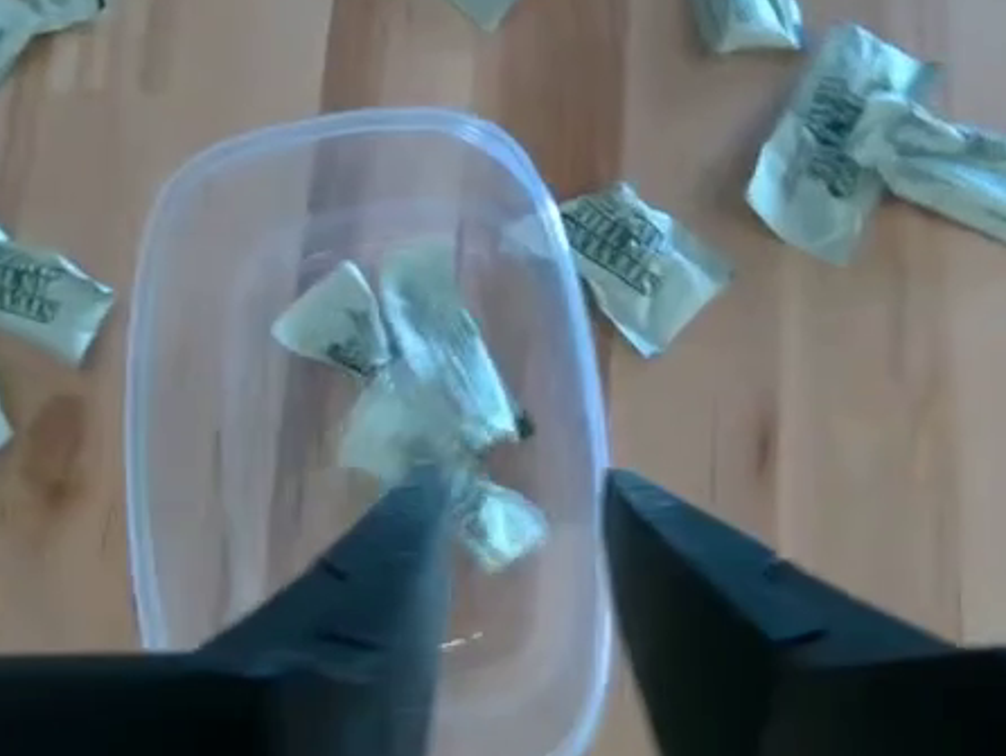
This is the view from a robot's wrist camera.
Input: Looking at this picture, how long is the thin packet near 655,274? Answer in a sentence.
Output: The physical length of the thin packet near 655,274 comes to roughly 44 millimetres.
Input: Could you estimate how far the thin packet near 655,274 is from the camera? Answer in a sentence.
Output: The depth of the thin packet near 655,274 is 193 millimetres.
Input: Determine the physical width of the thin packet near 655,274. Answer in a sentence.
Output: A grasp on the thin packet near 655,274 requires a jaw opening of about 29 millimetres.
